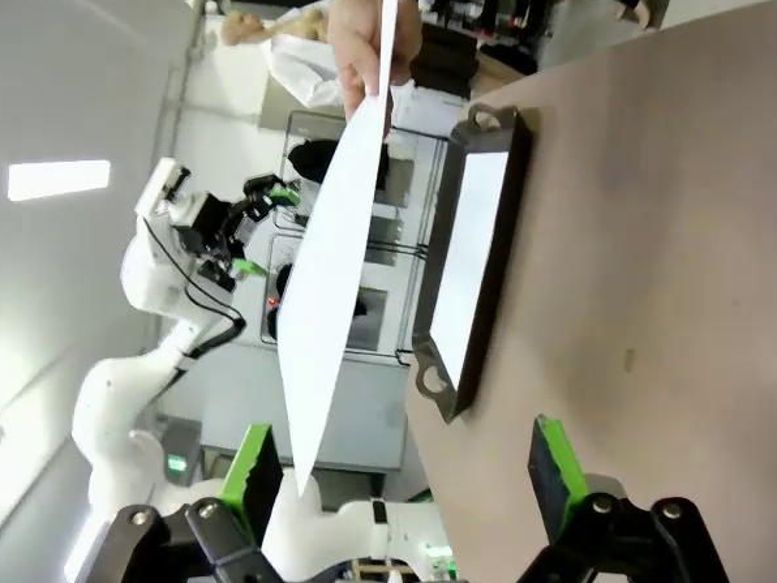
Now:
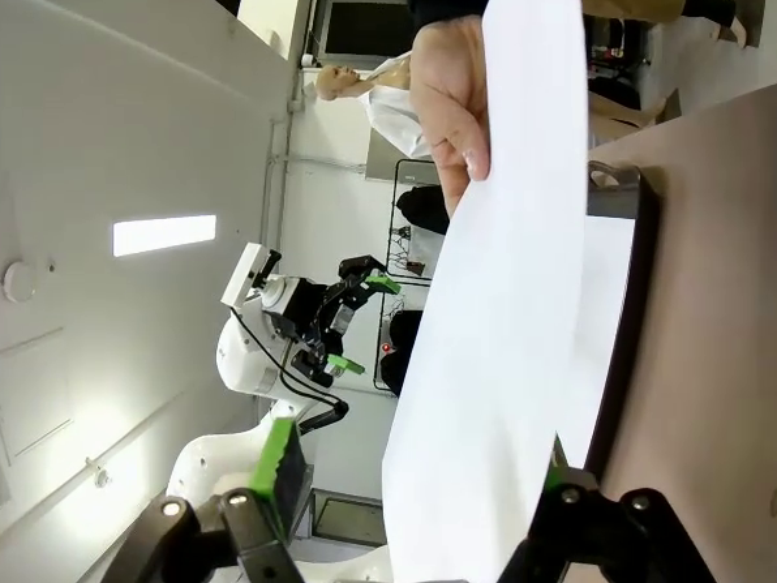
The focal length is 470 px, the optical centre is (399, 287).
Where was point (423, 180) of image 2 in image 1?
[315, 133]
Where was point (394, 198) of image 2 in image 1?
[285, 151]
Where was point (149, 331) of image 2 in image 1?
[41, 279]
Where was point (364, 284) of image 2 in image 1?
[267, 199]
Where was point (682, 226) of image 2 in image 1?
[550, 155]
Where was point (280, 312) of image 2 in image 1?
[189, 225]
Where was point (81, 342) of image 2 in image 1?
out of view
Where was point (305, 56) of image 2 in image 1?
[209, 3]
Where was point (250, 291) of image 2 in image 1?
[161, 205]
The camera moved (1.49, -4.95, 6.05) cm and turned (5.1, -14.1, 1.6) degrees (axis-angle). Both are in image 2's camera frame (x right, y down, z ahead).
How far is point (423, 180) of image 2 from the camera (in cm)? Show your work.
Match in image 1: (315, 133)
Lens distortion: small
Corrected for the turn = (315, 133) rotated by (-5.1, 14.1, -1.6) degrees = (429, 181)
Disparity in x = 429 - 423 = 6 px, too small to triangulate
Depth by eye ~ 454.7 cm
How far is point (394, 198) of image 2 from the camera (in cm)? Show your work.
Match in image 1: (285, 151)
Lens distortion: small
Corrected for the turn = (285, 151) rotated by (-5.1, 14.1, -1.6) degrees = (401, 200)
Disparity in x = 401 - 394 = 7 px, too small to triangulate
Depth by eye ~ 462.1 cm
